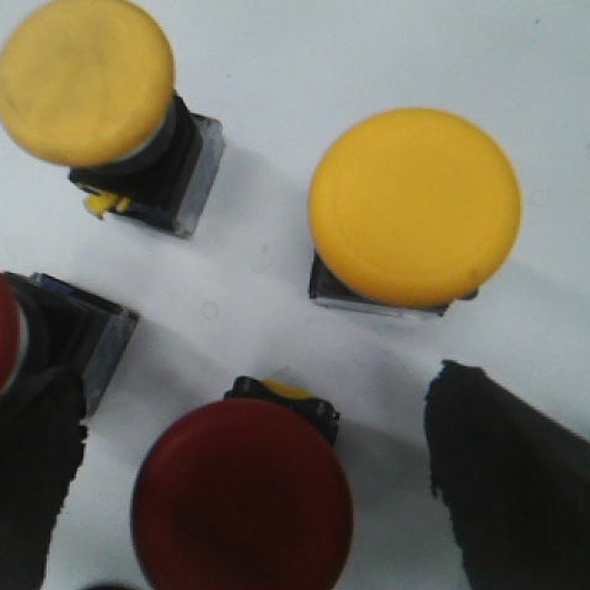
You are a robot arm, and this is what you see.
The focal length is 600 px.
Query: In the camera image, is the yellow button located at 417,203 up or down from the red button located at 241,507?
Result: up
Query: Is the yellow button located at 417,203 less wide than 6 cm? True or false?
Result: true
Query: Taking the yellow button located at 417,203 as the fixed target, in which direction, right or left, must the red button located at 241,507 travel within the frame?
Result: right
